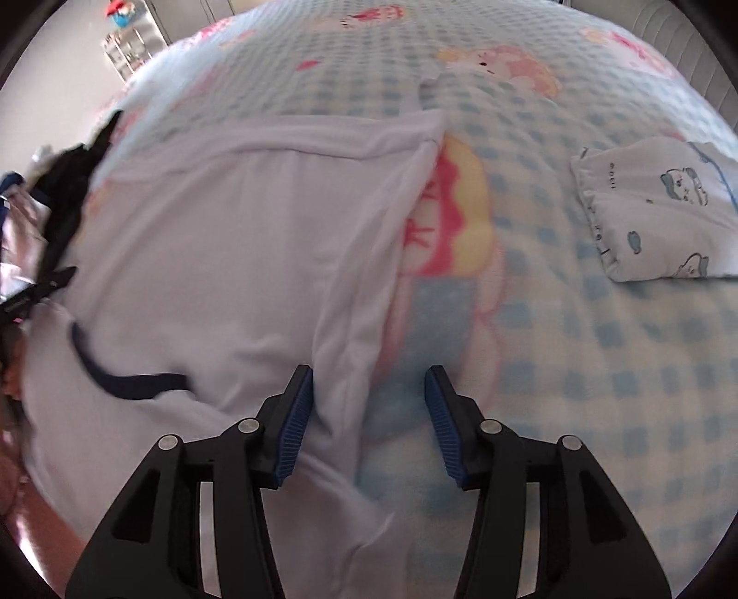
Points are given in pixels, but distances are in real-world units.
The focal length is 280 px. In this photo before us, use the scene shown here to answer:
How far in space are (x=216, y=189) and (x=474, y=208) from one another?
172mm

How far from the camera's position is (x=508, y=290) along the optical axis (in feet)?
0.392

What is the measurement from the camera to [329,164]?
165mm

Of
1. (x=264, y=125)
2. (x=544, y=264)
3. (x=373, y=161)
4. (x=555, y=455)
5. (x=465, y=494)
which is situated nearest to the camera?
(x=555, y=455)

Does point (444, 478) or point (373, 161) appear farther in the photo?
point (373, 161)

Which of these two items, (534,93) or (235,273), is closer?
(235,273)

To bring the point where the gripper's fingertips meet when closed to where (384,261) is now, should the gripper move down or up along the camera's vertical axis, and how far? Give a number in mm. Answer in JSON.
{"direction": "up", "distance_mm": 55}

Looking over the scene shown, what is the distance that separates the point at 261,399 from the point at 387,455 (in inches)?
2.20

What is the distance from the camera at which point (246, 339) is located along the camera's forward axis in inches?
4.83

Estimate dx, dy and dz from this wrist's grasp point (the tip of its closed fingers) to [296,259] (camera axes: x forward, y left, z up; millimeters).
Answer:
(8, 35, 58)

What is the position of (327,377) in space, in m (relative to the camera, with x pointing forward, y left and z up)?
(0.109, 0.015, -0.029)

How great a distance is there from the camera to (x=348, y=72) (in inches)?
9.20

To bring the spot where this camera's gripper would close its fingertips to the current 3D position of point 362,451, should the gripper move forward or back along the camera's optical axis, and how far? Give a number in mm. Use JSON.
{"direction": "back", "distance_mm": 30}

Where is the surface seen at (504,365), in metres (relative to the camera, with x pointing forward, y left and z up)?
(0.105, -0.057, -0.026)

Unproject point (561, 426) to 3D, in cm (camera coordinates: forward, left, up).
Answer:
(8.5, -7.8, -4.9)

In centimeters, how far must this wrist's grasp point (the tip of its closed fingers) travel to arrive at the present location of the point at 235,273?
8.9

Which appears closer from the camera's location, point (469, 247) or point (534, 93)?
point (469, 247)

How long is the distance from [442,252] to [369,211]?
0.041m

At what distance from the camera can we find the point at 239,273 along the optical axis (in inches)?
5.53

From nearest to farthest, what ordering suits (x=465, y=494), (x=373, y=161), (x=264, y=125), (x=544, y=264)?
(x=465, y=494)
(x=544, y=264)
(x=373, y=161)
(x=264, y=125)

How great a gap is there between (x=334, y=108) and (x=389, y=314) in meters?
0.192

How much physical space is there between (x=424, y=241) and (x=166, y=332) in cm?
14.9

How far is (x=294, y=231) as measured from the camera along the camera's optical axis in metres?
0.145

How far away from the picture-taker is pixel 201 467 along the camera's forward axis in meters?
0.060

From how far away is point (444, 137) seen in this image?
0.533 ft

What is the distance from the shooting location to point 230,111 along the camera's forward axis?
0.242 m

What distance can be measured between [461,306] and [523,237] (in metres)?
0.056
